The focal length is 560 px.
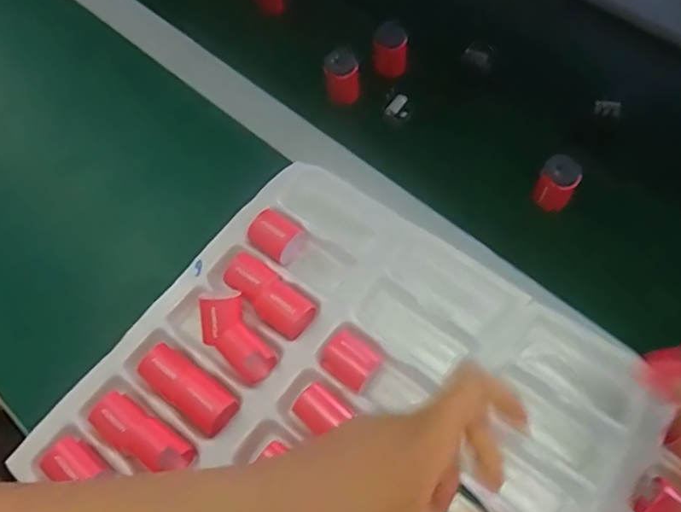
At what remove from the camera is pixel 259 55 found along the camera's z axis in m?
0.67

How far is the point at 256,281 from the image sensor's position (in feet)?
1.37

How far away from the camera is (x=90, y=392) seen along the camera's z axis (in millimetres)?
400

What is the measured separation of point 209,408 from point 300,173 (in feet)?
0.67

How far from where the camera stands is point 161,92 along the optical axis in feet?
1.89

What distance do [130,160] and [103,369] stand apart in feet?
0.88

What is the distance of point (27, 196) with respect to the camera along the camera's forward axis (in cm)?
55.9

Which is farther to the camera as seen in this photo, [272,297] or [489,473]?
[272,297]

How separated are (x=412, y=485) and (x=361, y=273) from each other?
20.6 centimetres

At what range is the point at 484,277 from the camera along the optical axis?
42.1cm

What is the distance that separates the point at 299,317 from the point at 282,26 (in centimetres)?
40.0

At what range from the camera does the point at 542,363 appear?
40.3cm

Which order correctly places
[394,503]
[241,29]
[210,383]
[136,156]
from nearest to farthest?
1. [394,503]
2. [210,383]
3. [136,156]
4. [241,29]

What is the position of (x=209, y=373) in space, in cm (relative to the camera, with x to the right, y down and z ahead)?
(-9.4, 8.4, 40.1)

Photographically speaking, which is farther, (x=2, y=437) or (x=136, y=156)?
(x=136, y=156)

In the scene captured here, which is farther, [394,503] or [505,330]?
[505,330]

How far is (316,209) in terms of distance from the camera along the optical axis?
0.47m

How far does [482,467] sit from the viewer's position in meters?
0.30

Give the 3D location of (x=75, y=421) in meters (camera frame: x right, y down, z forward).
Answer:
(-0.185, 0.116, 0.390)

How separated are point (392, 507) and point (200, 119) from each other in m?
0.48

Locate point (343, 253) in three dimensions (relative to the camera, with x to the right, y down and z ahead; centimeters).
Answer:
(0.2, -0.2, 44.9)

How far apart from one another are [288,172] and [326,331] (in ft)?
0.48

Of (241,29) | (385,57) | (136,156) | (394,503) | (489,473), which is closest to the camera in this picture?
(394,503)
